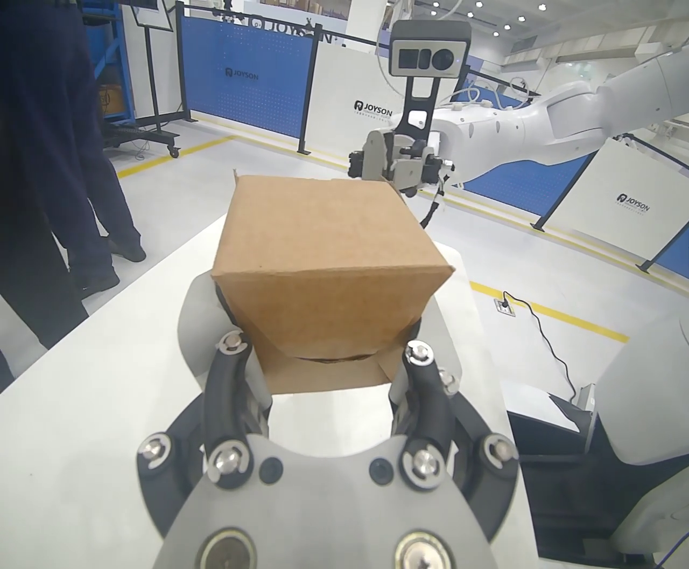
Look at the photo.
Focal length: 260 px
1. between the spot at (254, 92) and the spot at (427, 330) which is further from camera
the spot at (254, 92)
2. Is the spot at (165, 347) farther from the camera than the spot at (126, 523), or is it the other way around?
the spot at (165, 347)
3. Please give distance of the spot at (165, 347) from the spot at (126, 523).
17.9 cm
4. Please compute the straight-line distance between the spot at (427, 330) and the spot at (399, 69).
24.9 cm
5. The spot at (449, 227) closer than the spot at (399, 69)?
no
6. The spot at (486, 485): more than 9 cm from the lens or not?
no
